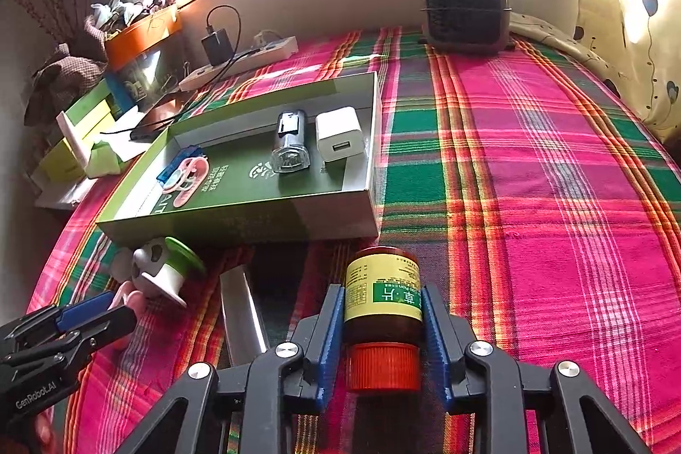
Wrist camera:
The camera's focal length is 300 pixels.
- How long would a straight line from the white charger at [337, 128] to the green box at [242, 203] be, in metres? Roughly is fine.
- About 0.09 metres.
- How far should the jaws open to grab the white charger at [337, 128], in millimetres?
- I'd estimate 31 millimetres.
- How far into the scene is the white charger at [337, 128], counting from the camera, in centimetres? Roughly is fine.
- 20 centimetres, roughly.
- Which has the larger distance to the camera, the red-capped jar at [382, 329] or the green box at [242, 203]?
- The green box is more distant.
